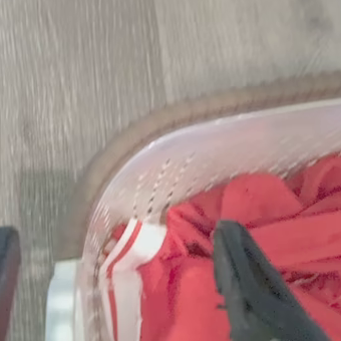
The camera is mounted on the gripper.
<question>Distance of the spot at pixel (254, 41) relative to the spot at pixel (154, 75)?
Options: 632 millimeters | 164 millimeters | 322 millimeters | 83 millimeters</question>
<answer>83 millimeters</answer>
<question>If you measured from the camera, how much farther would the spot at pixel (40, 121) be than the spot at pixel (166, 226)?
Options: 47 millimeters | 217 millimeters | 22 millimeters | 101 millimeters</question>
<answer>47 millimeters</answer>
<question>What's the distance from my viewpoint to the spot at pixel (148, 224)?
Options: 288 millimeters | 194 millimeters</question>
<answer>288 millimeters</answer>
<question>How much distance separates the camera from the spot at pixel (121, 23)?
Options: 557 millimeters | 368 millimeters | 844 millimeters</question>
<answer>368 millimeters</answer>
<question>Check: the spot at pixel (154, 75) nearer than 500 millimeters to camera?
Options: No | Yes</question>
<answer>Yes</answer>
